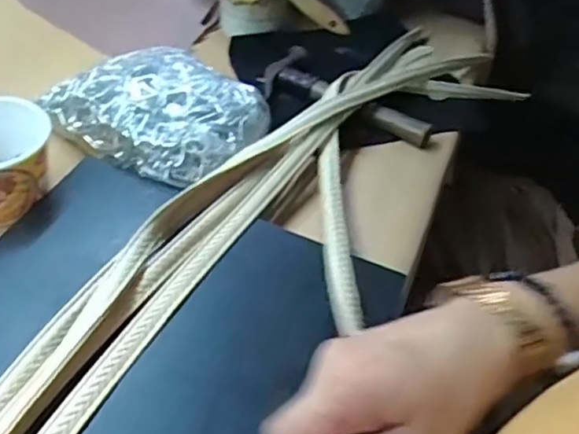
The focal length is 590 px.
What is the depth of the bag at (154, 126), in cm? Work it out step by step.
Opposite edges: (37, 99), (270, 123)
Actual span ≈ 22.6 cm
Apparent span = sqrt((270 - 37)^2 + (123 - 99)^2) = 234 px
Depth = focal length * actual span / apparent span = 590 * 22.6 / 234 = 57.0 cm
